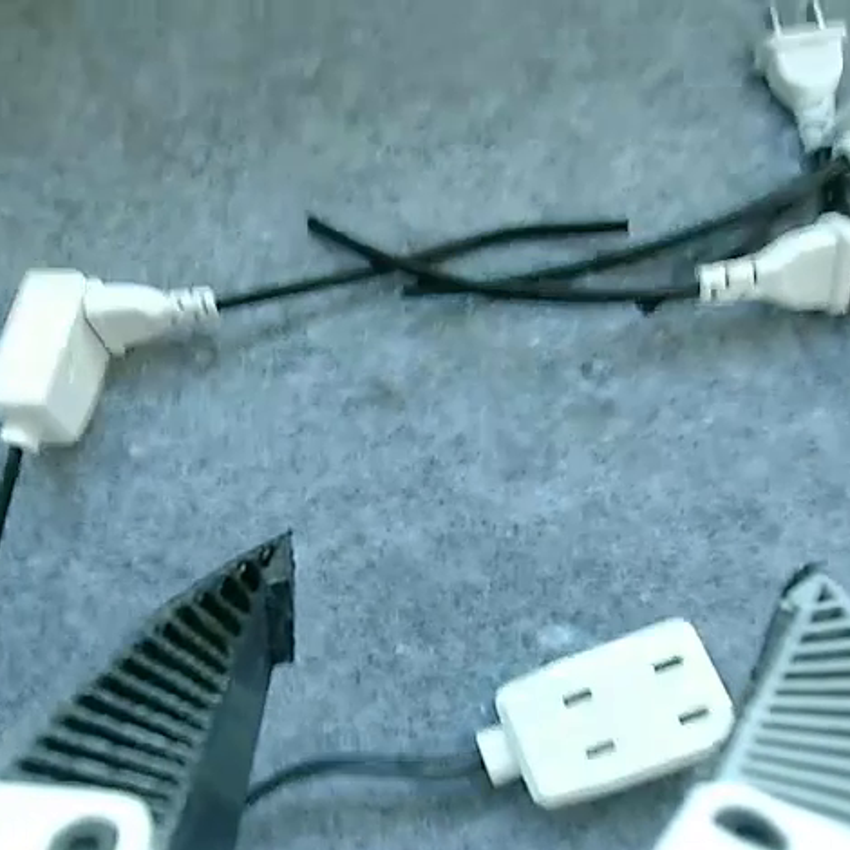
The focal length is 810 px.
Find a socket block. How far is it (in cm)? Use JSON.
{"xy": [608, 708], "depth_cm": 18.1}
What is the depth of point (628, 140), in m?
0.23
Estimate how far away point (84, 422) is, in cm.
24.3
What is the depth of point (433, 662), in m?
0.21
